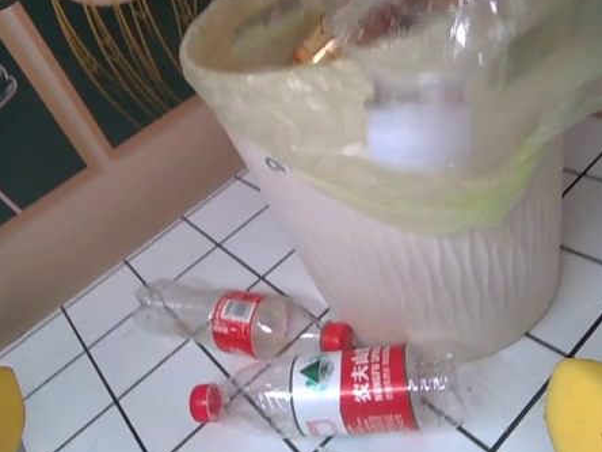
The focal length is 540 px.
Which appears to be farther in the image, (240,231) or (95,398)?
(240,231)

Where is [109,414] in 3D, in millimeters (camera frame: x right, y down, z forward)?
(-194, 189, 539)

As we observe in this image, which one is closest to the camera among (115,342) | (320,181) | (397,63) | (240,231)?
(397,63)

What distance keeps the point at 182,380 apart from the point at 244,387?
11.9cm

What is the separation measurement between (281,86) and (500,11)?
0.11 metres

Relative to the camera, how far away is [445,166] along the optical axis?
276 millimetres

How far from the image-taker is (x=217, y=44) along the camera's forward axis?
0.41 metres

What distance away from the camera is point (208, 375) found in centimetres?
53.8

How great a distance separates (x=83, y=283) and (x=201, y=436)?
389mm

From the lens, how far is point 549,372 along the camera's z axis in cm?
43.1

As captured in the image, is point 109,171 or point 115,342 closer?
point 115,342

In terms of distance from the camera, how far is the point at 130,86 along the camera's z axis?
73.1 centimetres

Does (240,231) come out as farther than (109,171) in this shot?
No

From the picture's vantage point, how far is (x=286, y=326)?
1.678 feet

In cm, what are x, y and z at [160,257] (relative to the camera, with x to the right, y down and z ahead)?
(-18.7, 4.1, 70.6)

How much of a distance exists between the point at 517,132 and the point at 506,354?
24.0cm

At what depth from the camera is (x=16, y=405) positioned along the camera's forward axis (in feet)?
0.30

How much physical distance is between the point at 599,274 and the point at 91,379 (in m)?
0.52

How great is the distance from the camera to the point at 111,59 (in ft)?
2.31

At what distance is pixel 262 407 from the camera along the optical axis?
0.44 m

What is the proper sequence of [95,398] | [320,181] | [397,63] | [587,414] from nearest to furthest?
[587,414]
[397,63]
[320,181]
[95,398]

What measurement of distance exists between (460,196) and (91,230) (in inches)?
23.85

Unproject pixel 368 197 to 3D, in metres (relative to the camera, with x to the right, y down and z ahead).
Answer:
(0.038, -0.017, 0.310)
